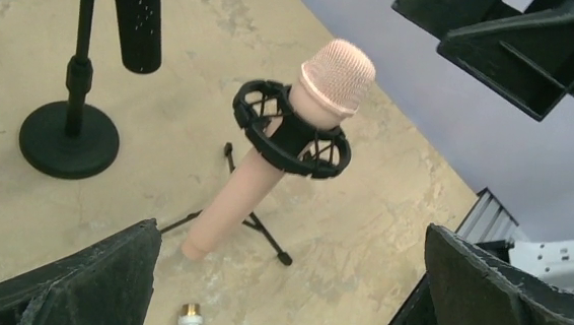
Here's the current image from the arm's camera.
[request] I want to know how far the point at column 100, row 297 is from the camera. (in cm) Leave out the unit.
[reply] 10.7
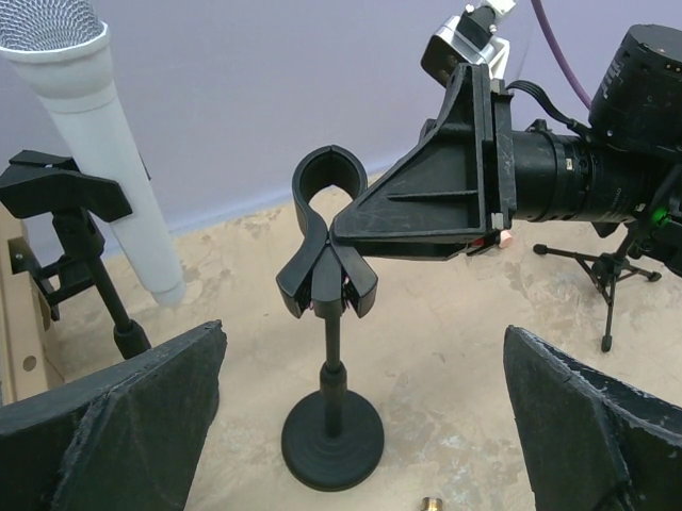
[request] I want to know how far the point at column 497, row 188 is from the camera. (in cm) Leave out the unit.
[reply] 25.1
